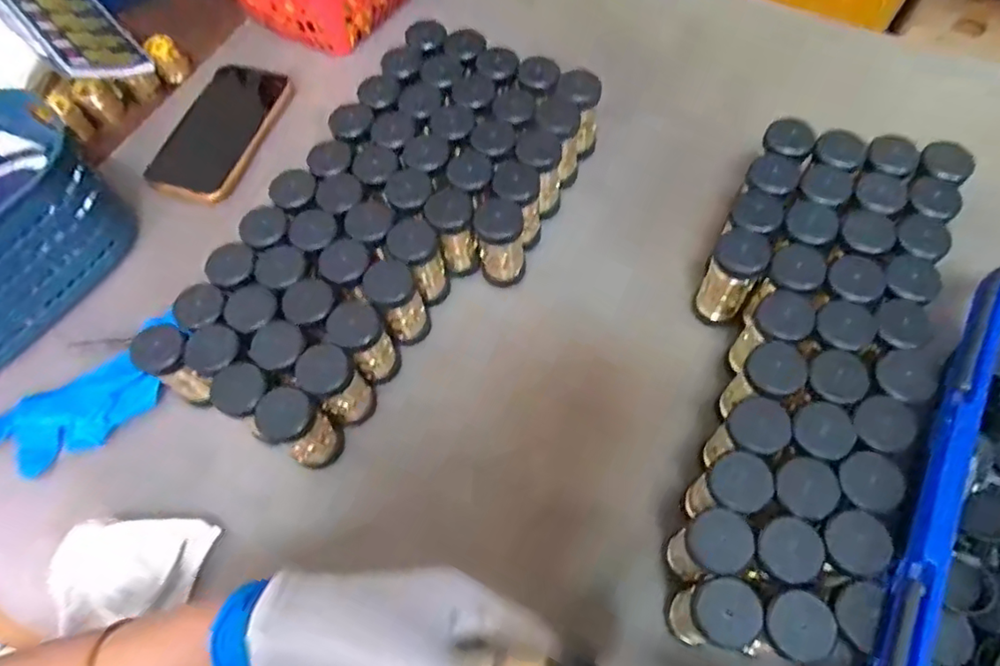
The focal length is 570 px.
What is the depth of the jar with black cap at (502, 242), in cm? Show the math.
Edges: (497, 197), (501, 287)
Real span ≈ 6.8 cm
Apparent span = √((501 − 497)² + (287 − 197)²) = 90 px
Depth = focal length × real span / apparent span = 570 × 6.8 / 90 = 43.1 cm
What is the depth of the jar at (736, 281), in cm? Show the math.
Edges: (752, 232), (707, 323)
Real span ≈ 7.2 cm
Apparent span = √((752 − 707)² + (323 − 232)²) = 102 px
Depth = focal length × real span / apparent span = 570 × 7.2 / 102 = 40.2 cm
